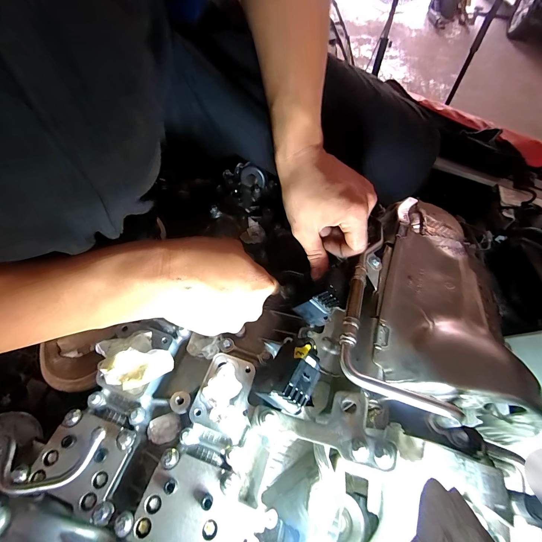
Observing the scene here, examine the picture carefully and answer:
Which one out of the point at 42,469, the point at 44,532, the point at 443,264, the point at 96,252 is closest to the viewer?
the point at 96,252

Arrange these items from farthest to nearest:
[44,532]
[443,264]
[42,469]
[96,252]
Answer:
[443,264]
[42,469]
[44,532]
[96,252]

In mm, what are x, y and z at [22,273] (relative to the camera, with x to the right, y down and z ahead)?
(-136, 1, 156)

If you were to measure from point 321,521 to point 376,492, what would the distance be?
2.34 inches

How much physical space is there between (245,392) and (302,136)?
0.24 m

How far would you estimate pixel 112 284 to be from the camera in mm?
177

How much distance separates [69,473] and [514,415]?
355mm

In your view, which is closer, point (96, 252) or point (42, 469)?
point (96, 252)

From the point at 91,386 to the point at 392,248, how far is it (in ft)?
1.27

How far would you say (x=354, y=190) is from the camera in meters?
0.26

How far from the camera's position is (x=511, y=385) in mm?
234

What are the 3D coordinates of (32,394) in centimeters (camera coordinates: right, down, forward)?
(-29.0, 15.0, 34.6)

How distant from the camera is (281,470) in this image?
0.33 m

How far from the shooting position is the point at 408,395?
219mm

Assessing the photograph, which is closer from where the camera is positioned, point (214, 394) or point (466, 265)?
point (214, 394)

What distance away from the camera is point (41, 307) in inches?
6.34

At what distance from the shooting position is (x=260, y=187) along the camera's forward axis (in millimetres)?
446

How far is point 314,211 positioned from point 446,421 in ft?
0.69

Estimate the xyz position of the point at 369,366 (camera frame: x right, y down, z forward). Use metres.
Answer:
(0.092, 0.088, 0.263)

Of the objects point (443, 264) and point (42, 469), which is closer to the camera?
point (42, 469)

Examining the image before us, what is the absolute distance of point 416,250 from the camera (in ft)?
1.12

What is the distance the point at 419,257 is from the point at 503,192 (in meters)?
0.41

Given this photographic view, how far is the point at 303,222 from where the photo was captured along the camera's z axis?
279mm
